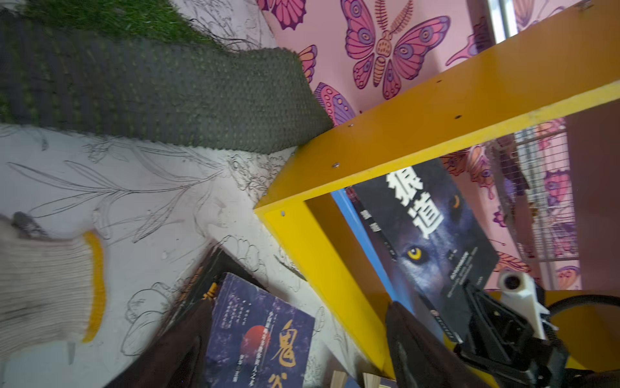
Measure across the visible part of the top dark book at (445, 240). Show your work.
True span: about 14.6 cm
Opposite edges: (387, 275), (477, 222)
Span in the image = sqrt((477 - 387)^2 + (275 - 222)^2) = 104 px
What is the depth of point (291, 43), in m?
0.56
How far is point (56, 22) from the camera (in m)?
0.19
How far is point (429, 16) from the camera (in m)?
0.44
